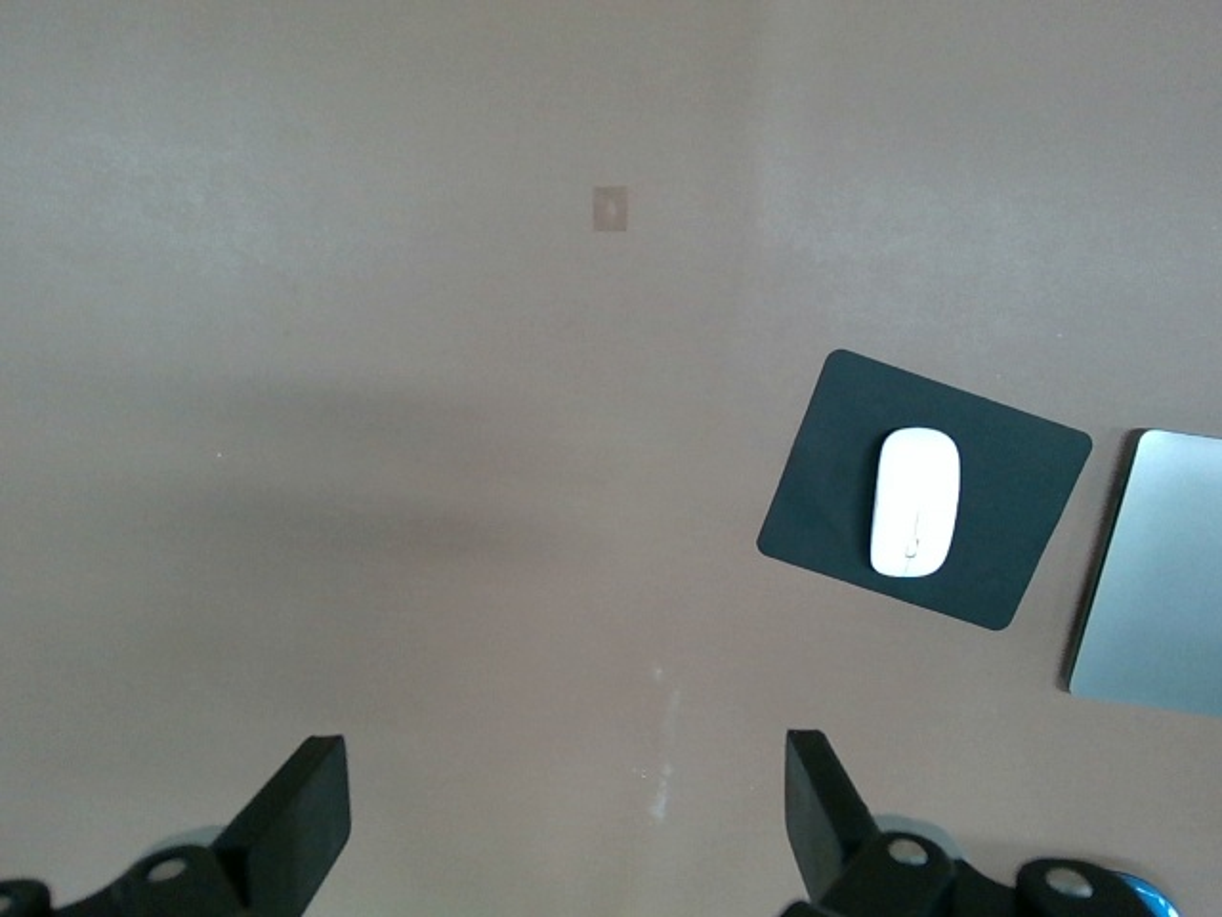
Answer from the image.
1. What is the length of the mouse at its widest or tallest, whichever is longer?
11 cm
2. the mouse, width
6 cm
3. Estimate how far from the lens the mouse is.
52 cm
